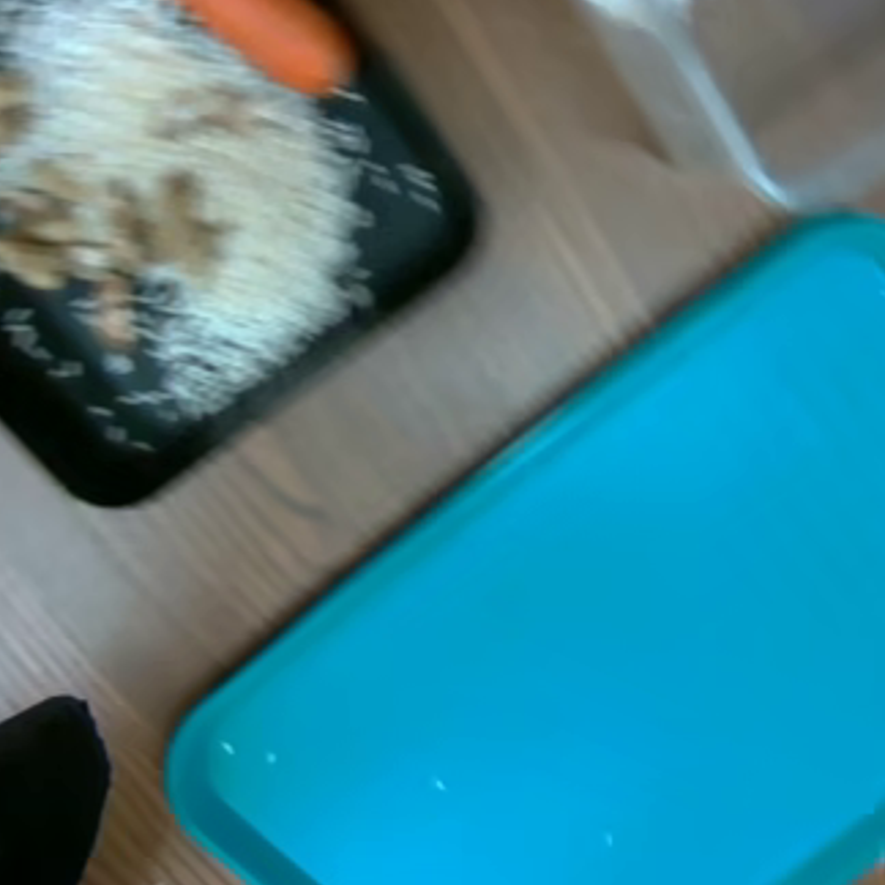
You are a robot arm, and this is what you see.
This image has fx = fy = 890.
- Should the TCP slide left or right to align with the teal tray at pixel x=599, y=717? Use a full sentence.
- For alignment with the teal tray at pixel x=599, y=717, the direction of travel is right.
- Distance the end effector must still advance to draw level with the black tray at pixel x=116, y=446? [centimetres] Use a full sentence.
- The black tray at pixel x=116, y=446 lies ahead of the gripper tips, along the gripper axis, by 24.2 cm.
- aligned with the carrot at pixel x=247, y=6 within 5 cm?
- Nope
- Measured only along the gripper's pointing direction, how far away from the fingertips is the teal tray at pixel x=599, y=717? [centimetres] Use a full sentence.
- The gripper's remaining advance to be level with the teal tray at pixel x=599, y=717 is 25.3 cm.
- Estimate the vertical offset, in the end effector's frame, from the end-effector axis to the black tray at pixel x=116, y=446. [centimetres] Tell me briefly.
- Move 8.7 cm down.
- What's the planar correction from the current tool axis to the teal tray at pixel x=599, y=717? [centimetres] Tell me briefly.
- Shift 3.4 cm right and 23.8 cm down.
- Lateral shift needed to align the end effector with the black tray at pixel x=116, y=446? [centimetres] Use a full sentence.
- The lateral shift required before the jaws line up with the black tray at pixel x=116, y=446 is 16.4 cm left.
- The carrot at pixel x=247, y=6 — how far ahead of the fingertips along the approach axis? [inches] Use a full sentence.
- The approach depth from the fingertips to the carrot at pixel x=247, y=6 is about 10.3 in.
